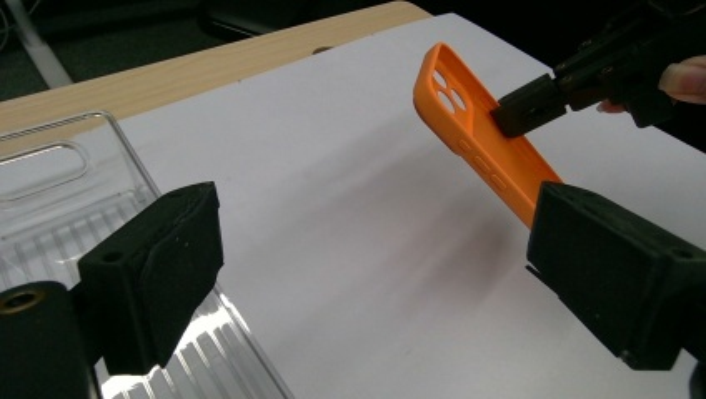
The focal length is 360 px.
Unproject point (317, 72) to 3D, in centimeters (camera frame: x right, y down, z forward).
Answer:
(-4.0, -14.5, 40.8)

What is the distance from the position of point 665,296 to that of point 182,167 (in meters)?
0.306

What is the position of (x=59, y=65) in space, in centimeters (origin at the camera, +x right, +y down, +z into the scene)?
(-99.8, -45.7, 121.8)

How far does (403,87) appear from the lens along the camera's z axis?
0.421 m

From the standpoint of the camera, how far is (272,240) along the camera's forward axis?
26.7cm

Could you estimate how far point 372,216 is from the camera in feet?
0.973

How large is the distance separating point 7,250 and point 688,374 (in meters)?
0.471

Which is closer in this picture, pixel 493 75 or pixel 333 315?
pixel 333 315

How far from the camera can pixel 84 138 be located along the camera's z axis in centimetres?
28.2

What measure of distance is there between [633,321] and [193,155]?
30.8cm

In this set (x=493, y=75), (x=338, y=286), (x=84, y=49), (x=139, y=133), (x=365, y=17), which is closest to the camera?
(x=338, y=286)

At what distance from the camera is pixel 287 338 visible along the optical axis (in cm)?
22.6

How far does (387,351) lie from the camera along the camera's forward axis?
232 mm

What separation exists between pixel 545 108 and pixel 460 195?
0.123m

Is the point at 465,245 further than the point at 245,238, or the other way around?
the point at 465,245

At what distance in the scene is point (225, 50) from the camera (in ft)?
1.440

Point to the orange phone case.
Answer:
(478, 138)

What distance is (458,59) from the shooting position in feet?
0.733
